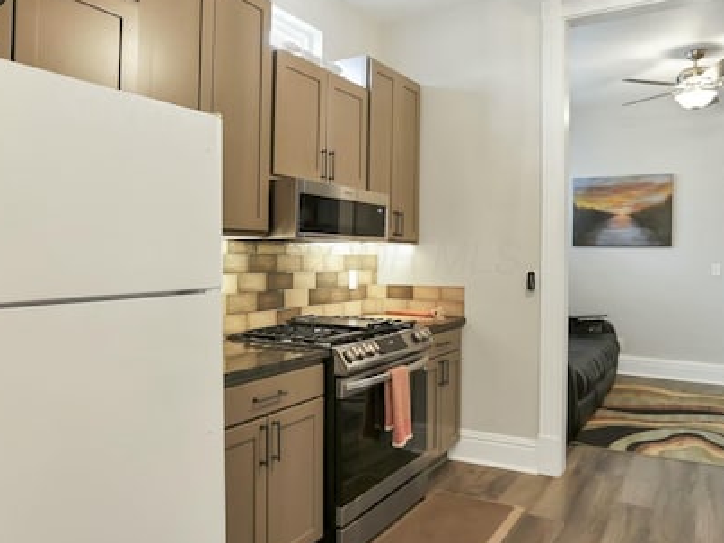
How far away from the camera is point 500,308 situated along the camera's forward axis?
134 inches

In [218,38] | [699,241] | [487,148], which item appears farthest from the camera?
[699,241]

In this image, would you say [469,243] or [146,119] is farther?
[469,243]

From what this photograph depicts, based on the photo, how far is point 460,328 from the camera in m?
3.50

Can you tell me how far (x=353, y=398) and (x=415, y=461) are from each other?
739 millimetres

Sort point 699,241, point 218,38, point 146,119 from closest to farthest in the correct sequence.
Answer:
1. point 146,119
2. point 218,38
3. point 699,241

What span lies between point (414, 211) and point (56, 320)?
106 inches

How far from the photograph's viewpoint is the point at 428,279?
367 centimetres

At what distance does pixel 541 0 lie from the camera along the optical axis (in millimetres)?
3230

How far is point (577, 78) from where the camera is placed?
185 inches

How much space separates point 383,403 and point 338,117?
1440 millimetres

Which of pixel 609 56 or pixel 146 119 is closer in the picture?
pixel 146 119

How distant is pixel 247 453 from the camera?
196cm

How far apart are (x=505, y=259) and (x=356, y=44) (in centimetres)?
170

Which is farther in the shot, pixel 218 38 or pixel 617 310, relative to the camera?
pixel 617 310

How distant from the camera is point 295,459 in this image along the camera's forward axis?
2.18m

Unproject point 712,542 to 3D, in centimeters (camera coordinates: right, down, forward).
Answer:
(156, 120, 241)

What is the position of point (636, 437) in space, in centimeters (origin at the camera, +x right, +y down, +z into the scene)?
(191, 115, 379)

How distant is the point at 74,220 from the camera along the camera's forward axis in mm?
1180

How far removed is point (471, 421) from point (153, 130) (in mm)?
2764

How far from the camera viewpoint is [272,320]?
9.84 ft

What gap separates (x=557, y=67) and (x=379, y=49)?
1262 millimetres

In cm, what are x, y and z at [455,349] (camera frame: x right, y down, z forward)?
(58, 48, 343)
